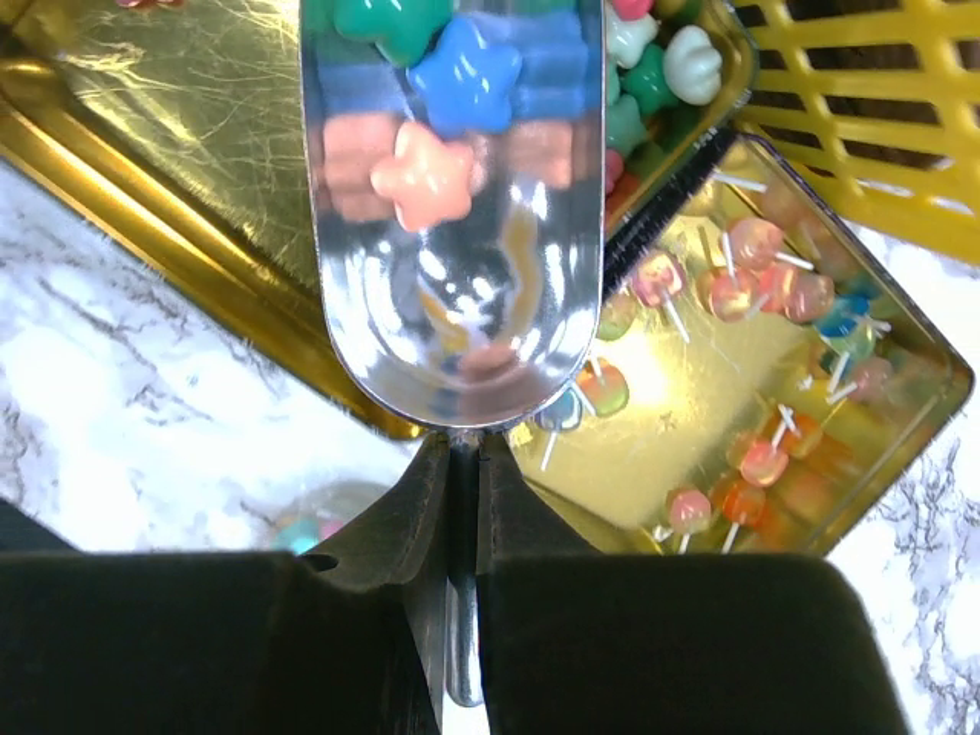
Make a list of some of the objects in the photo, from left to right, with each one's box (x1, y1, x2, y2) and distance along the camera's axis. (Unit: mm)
1. gold tray: [0, 0, 756, 439], 196 mm
2. pink star candy: [371, 121, 475, 233], 126 mm
3. blue star candy: [407, 17, 522, 138], 120 mm
4. gold tray: [510, 138, 974, 554], 286 mm
5. lollipop: [534, 389, 582, 472], 253 mm
6. lollipop: [597, 292, 640, 341], 248 mm
7. white candy: [603, 2, 660, 69], 202 mm
8. green star candy: [605, 95, 648, 159], 215 mm
9. green star candy: [605, 60, 622, 107], 206 mm
10. green star candy: [622, 44, 678, 116], 211 mm
11. lollipop: [631, 250, 691, 343], 244 mm
12. white candy: [663, 26, 723, 106], 191 mm
13. lollipop: [668, 485, 712, 554], 296 mm
14. lollipop: [718, 479, 766, 554], 301 mm
15. lollipop: [727, 217, 813, 271], 249 mm
16. yellow plastic basket: [732, 0, 980, 263], 157 mm
17. lollipop: [784, 273, 835, 323], 264 mm
18. lollipop: [827, 357, 894, 406], 279 mm

